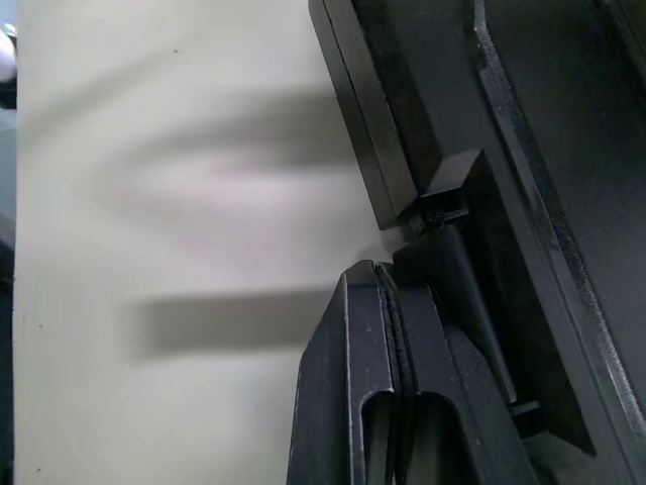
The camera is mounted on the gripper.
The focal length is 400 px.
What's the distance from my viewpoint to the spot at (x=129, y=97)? 11.6 cm
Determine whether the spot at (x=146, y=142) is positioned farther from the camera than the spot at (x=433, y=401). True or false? true
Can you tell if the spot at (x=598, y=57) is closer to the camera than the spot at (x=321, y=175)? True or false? true
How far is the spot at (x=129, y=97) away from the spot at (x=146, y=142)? 1.7 cm
